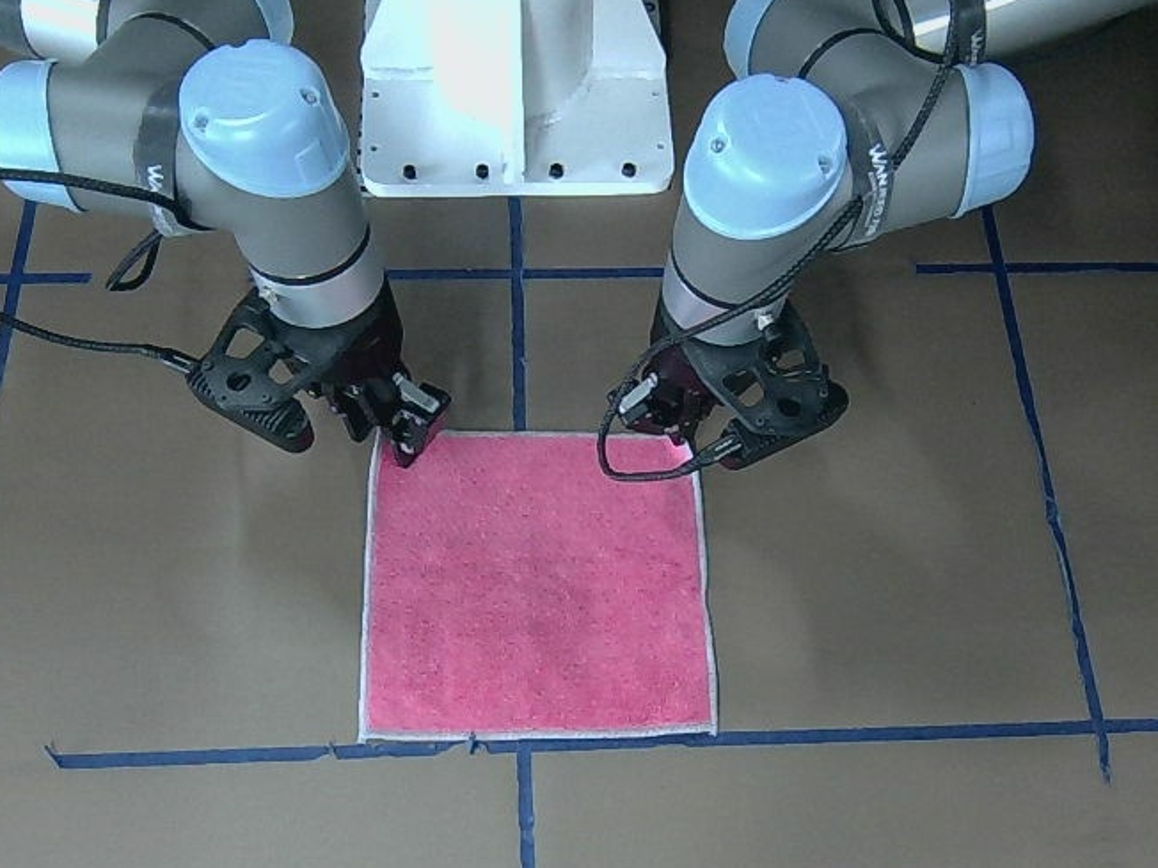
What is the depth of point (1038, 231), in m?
1.032
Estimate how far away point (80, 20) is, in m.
0.729
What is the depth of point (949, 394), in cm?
96.7
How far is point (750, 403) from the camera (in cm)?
73.1
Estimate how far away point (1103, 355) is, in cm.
98.3
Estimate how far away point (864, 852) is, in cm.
81.3
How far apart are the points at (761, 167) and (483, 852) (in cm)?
45.5
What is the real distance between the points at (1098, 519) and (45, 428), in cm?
79.0
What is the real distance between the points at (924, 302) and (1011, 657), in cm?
31.2
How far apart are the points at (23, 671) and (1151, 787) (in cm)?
77.3
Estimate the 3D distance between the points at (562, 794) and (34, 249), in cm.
60.8
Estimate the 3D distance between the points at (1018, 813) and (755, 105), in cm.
48.6
